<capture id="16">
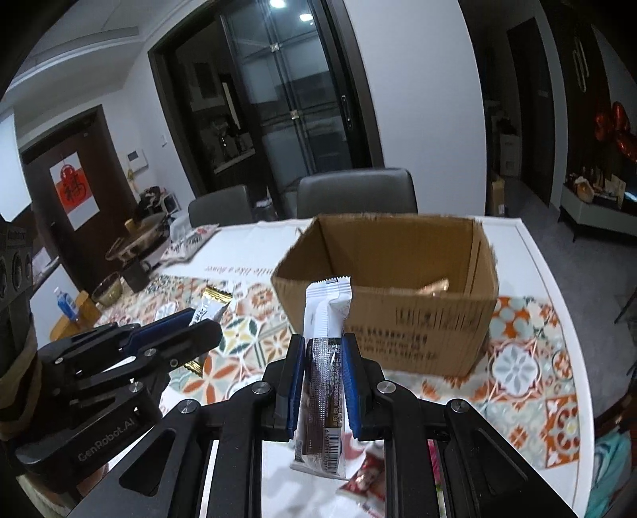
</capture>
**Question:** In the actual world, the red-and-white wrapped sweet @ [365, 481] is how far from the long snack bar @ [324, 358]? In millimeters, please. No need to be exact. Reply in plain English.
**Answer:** Approximately 196 millimeters.

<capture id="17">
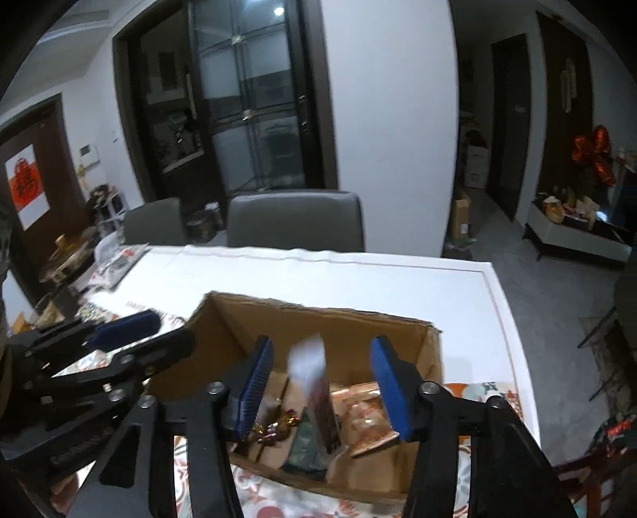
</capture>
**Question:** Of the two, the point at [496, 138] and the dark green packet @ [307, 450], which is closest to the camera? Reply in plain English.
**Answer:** The nearer one is the dark green packet @ [307, 450].

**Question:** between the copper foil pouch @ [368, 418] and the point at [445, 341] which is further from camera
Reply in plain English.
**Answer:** That would be the point at [445, 341].

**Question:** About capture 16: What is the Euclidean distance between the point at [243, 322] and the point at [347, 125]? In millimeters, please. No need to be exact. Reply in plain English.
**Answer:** Somewhere around 1286 millimeters.

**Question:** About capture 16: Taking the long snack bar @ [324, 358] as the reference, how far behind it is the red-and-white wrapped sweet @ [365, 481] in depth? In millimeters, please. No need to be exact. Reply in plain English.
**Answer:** Close to 79 millimeters.

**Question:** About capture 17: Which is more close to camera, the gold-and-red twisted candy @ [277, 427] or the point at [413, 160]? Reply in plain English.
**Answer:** That's the gold-and-red twisted candy @ [277, 427].

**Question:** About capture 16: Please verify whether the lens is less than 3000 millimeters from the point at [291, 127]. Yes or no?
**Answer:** yes

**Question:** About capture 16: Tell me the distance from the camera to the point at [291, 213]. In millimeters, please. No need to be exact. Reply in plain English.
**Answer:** Roughly 1842 millimeters from the viewpoint.

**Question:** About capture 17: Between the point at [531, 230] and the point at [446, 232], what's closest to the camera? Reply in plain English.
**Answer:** That's the point at [446, 232].

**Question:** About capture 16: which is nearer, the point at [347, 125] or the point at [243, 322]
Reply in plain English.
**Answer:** The point at [243, 322], it seems.

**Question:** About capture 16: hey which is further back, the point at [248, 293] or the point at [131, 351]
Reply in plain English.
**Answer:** Probably the point at [248, 293].

